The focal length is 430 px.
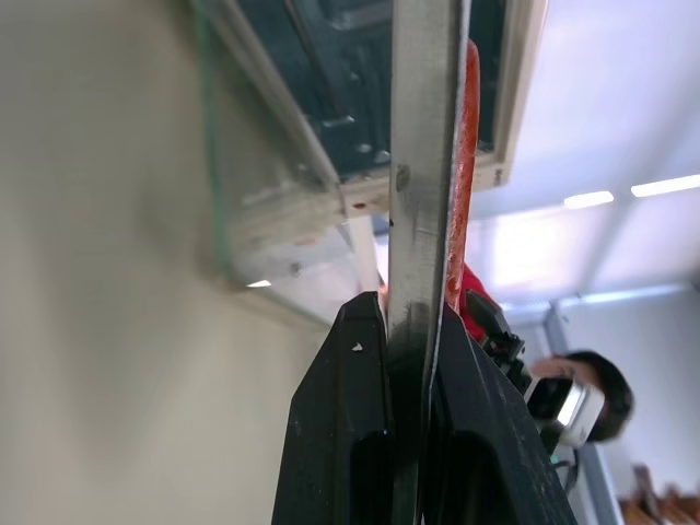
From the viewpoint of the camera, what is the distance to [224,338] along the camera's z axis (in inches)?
8.43

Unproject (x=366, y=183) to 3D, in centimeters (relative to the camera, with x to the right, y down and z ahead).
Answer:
(1.5, -7.4, 39.4)

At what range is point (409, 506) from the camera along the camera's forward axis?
0.067 meters

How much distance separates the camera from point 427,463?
6.7cm

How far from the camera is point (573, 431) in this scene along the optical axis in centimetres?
33.1

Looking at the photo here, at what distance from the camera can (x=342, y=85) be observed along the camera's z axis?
0.286m

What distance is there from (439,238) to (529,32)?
231 mm

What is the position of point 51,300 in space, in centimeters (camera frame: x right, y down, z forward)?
(-8.5, 1.0, 12.2)

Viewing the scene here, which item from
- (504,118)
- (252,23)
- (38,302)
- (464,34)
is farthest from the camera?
(504,118)

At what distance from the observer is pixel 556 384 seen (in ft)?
1.136

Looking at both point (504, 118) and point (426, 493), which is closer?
point (426, 493)

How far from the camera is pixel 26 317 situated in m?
0.114

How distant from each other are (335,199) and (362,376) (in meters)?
0.354

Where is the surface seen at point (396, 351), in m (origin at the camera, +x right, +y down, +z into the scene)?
(0.007, 0.013, 0.067)

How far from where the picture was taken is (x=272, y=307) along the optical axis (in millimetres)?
279

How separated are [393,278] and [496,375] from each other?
0.080 ft

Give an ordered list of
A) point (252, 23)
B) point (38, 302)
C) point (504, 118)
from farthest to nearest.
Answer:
point (504, 118) → point (252, 23) → point (38, 302)

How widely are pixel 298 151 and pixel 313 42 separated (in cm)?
10.3

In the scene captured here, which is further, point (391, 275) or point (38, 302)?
point (38, 302)

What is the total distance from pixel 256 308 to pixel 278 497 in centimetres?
20.3

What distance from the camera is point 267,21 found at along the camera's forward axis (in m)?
0.225

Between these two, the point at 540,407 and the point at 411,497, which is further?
the point at 540,407
